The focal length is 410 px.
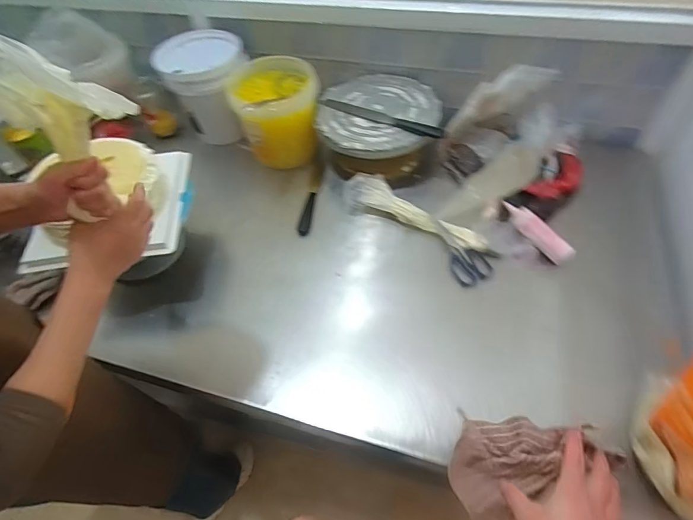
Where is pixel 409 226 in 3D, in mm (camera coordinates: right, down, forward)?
(134, -72, 889)

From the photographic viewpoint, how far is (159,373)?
0.828 metres

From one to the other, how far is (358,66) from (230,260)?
1.938 ft

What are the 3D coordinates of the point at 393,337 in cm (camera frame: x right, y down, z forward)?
(8.7, 14.2, 76.1)

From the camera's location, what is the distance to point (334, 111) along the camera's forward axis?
3.236 feet

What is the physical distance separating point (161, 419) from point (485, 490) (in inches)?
26.78

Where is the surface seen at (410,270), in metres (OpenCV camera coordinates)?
(0.129, 0.022, 0.828)

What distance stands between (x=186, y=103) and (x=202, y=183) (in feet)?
0.688

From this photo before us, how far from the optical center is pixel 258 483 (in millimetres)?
1370

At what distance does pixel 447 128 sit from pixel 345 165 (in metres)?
0.253

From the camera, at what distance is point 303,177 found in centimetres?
101.3

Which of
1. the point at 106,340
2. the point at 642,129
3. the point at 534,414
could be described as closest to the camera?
the point at 534,414

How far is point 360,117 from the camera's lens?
964 mm

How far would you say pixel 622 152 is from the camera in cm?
100.3

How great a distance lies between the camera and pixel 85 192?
0.467m

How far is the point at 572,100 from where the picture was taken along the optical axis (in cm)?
100.5

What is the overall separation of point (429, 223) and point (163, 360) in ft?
2.008

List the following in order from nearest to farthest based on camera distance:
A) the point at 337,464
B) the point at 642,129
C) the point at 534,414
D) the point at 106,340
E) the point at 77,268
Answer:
the point at 77,268 → the point at 534,414 → the point at 106,340 → the point at 642,129 → the point at 337,464

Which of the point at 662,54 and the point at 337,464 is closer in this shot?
the point at 662,54

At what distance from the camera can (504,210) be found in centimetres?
87.5

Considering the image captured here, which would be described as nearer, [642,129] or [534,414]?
[534,414]

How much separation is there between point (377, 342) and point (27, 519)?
1470 millimetres

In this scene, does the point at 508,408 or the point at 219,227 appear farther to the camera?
the point at 219,227
